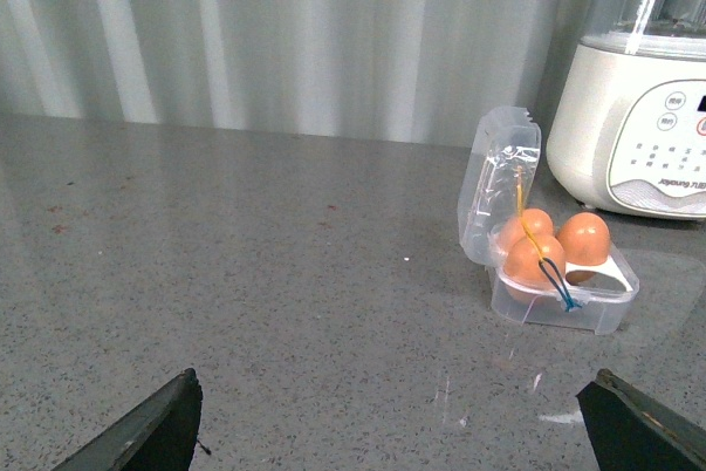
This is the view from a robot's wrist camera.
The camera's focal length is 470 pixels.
Input: How far to the left or right of where the gripper is pointing is the egg seen at (582, 237)?
A) 17.0 centimeters to the left
B) 17.0 centimeters to the right
Output: B
Input: how far ahead along the gripper direction is the egg seen at (582, 237)
A) 17.7 centimeters
B) 35.1 centimeters
C) 24.9 centimeters
D) 49.3 centimeters
Output: C
